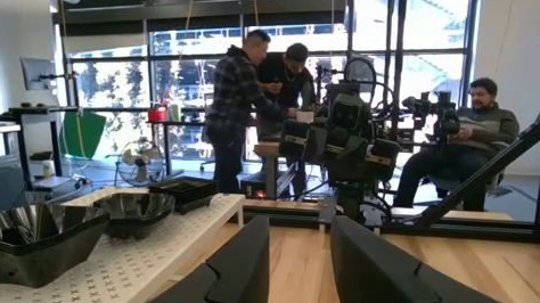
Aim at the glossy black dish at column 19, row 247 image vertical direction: down
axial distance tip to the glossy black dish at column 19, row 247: 10.9 centimeters
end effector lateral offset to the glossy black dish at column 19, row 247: 17.2 centimeters left
